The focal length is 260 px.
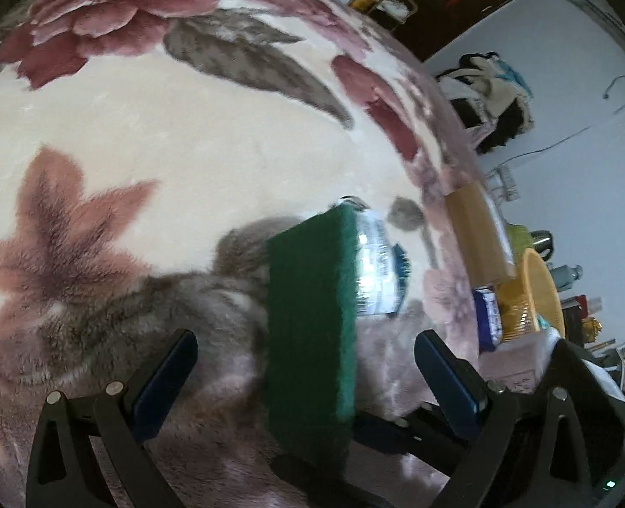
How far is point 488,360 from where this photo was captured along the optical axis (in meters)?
0.32

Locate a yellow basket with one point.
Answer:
[538,288]

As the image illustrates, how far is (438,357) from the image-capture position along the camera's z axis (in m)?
0.09

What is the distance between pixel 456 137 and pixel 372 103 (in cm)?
37.1

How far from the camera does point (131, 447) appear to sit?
39 mm

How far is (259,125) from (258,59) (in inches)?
5.41

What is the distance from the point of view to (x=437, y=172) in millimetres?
439

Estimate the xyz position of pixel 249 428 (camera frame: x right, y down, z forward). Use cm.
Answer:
(-4.4, 12.4, 15.2)

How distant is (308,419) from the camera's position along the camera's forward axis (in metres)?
0.11

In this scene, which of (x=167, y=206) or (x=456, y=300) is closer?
(x=167, y=206)

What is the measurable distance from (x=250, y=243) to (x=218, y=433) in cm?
14.0

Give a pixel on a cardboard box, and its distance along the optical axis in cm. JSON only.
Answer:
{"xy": [479, 234], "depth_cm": 37.0}

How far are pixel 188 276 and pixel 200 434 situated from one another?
108 millimetres

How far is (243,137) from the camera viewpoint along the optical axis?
224 mm

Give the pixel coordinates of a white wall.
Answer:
(585,122)

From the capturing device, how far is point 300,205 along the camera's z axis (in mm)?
221

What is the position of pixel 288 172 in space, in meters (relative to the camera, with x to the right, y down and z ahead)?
(-0.021, -0.074, 0.230)

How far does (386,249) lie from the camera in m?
0.23

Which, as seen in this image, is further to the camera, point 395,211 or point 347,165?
point 395,211

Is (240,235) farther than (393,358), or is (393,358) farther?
(393,358)
